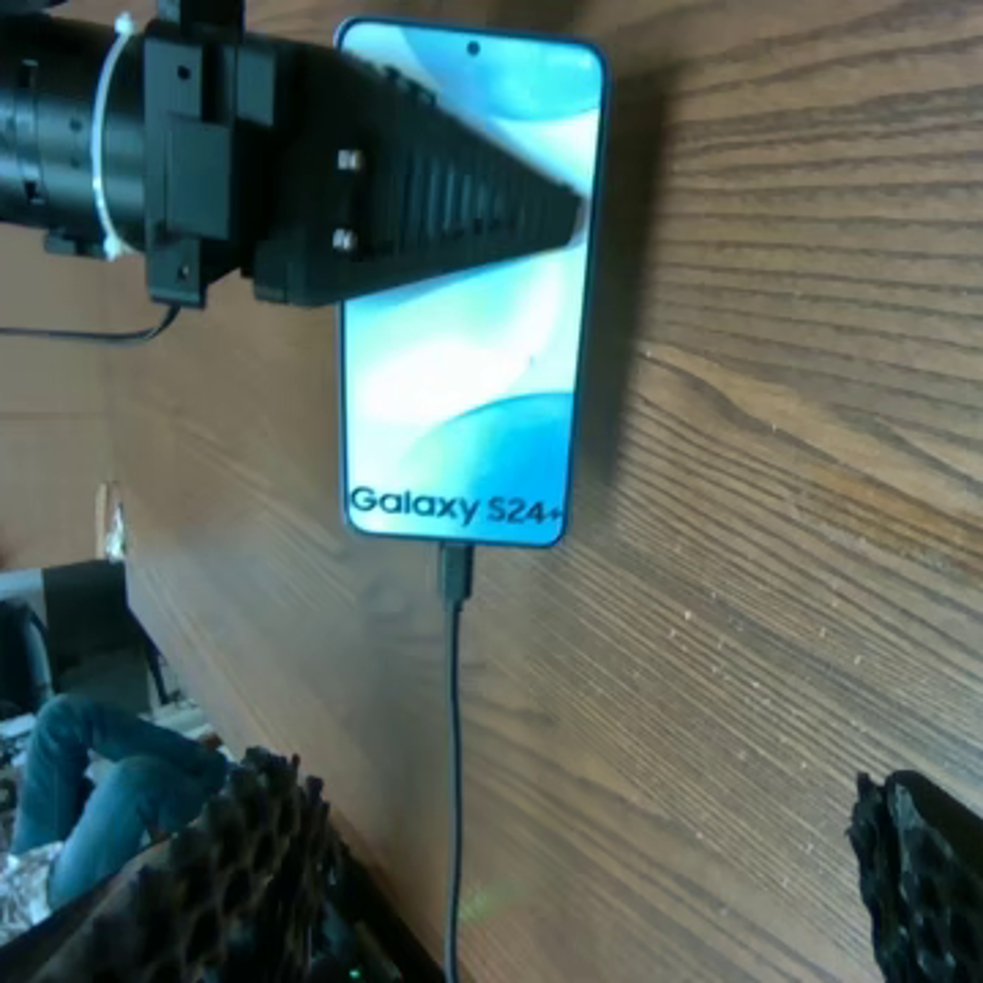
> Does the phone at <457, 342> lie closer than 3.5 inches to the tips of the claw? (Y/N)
N
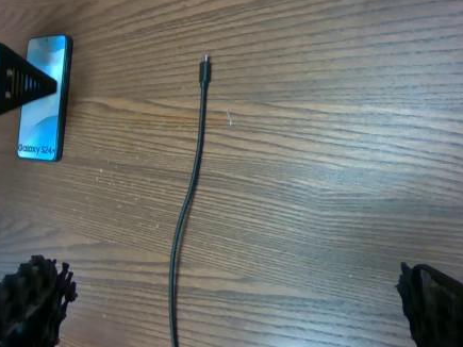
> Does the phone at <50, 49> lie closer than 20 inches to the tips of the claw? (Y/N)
Y
